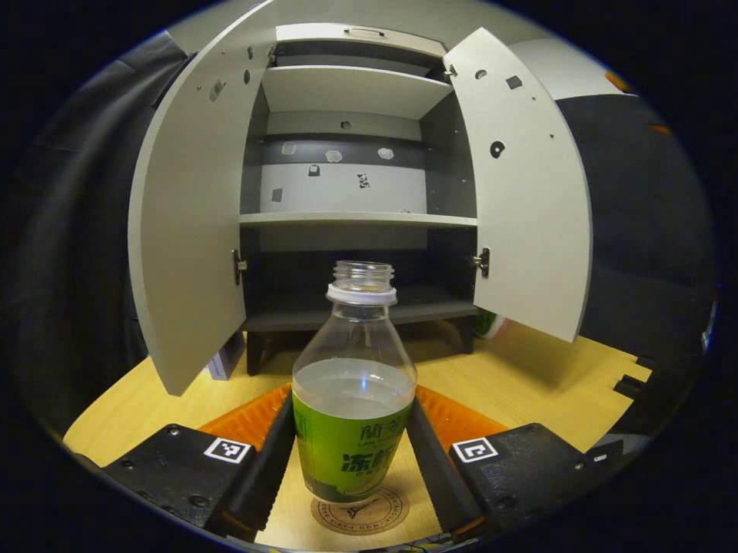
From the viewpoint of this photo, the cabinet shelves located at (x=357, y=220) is 38.5 centimeters away.
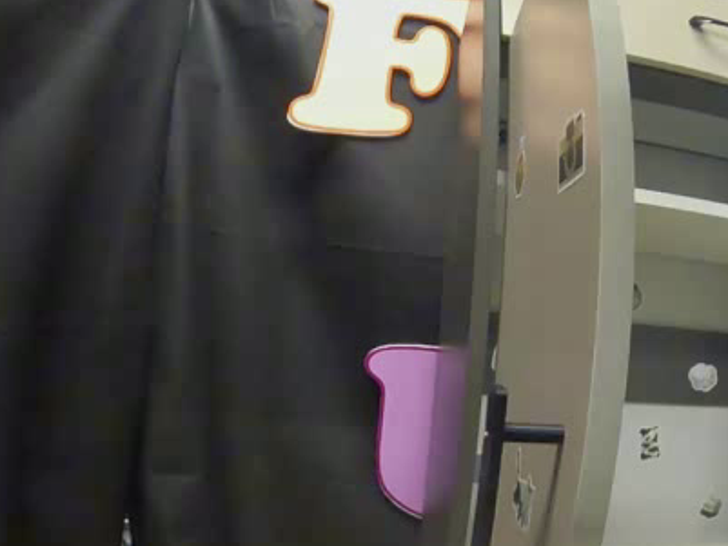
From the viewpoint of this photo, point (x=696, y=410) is 67.9 centimeters away.
